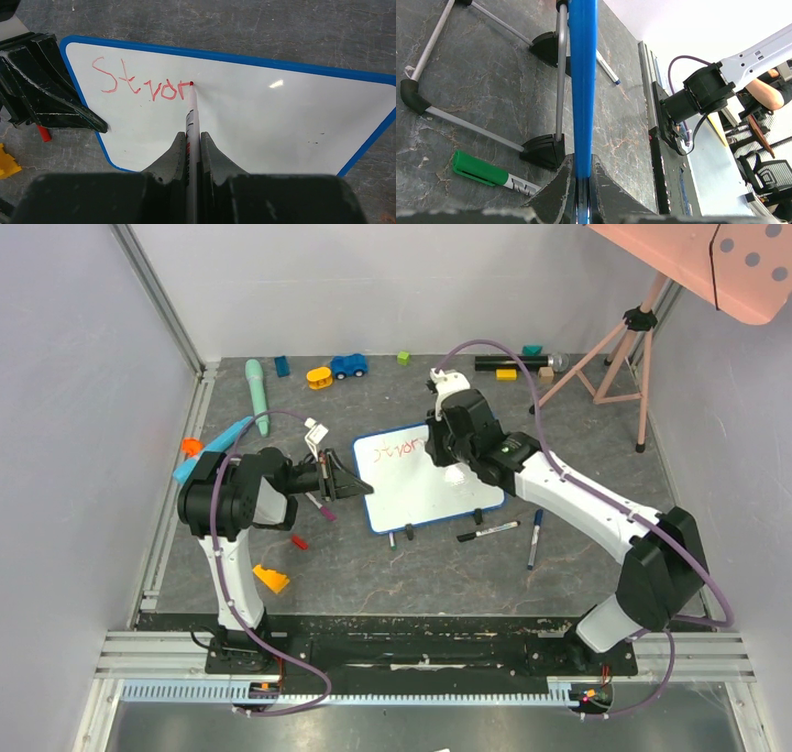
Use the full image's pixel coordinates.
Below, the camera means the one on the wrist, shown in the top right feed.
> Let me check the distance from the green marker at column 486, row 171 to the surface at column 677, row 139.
Around 45.6cm, point to point.
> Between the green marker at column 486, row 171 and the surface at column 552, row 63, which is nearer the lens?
The green marker at column 486, row 171 is closer.
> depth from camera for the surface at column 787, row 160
342.9cm from the camera.
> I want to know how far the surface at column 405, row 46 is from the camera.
That's 20.6cm.
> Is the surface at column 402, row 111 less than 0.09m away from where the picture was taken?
No
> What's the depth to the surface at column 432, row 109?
Roughly 19.3cm.
